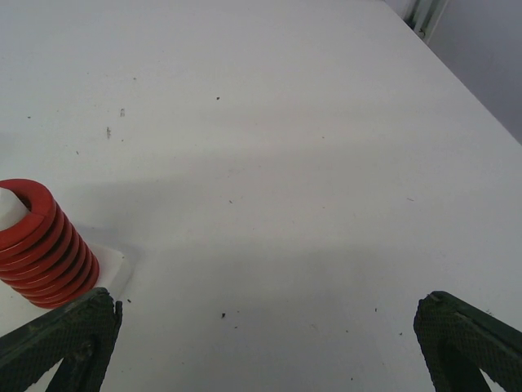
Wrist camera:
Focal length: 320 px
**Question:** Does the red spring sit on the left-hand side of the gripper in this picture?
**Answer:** Yes.

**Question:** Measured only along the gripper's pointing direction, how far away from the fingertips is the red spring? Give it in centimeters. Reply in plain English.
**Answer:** Roughly 2.1 cm.

